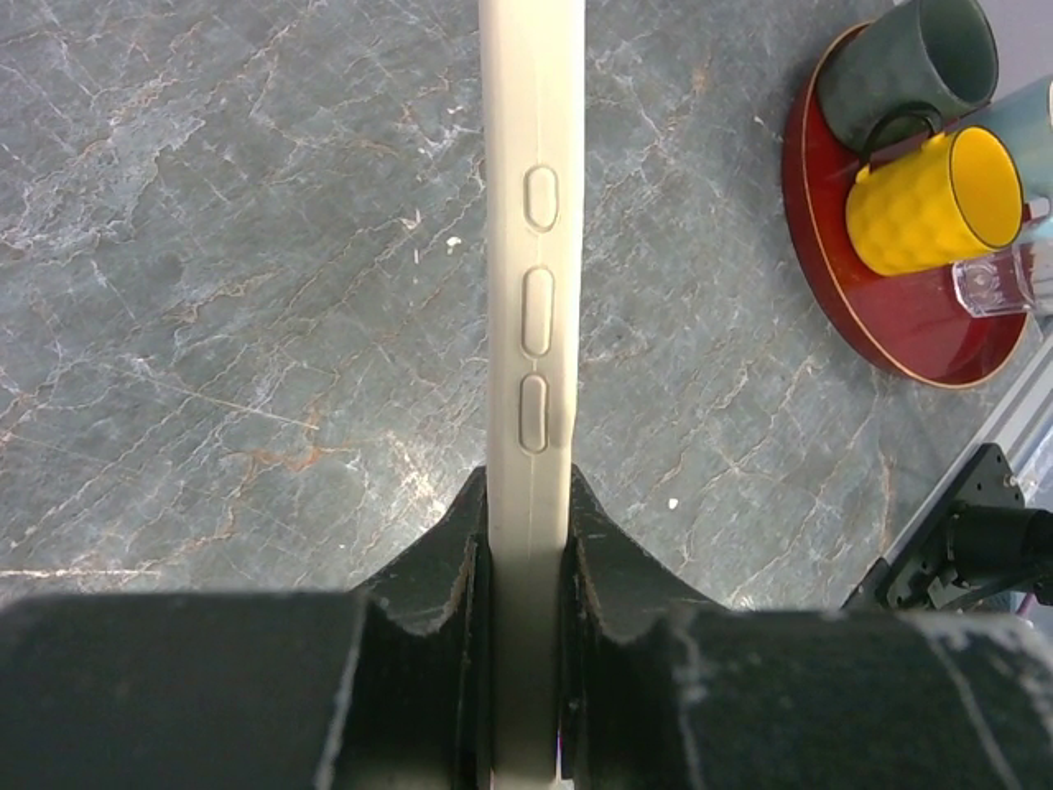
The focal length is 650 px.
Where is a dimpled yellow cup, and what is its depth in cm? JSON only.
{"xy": [945, 204], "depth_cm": 42.2}
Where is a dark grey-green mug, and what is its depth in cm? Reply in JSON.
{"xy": [930, 53], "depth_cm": 45.0}
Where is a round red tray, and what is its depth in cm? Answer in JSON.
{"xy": [909, 325], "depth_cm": 52.1}
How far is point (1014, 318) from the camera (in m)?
0.562
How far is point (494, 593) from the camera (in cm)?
9.7
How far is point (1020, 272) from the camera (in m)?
0.516
